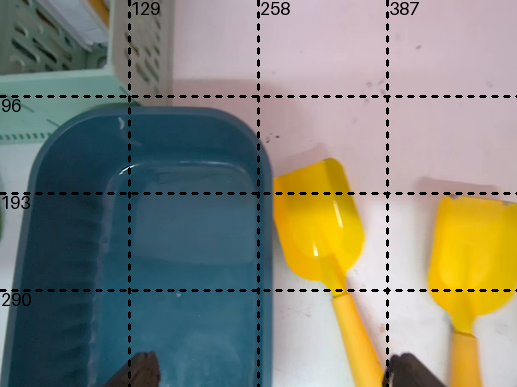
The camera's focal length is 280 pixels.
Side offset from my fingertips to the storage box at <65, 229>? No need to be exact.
18 centimeters to the left

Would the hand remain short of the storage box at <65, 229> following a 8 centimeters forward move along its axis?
Yes

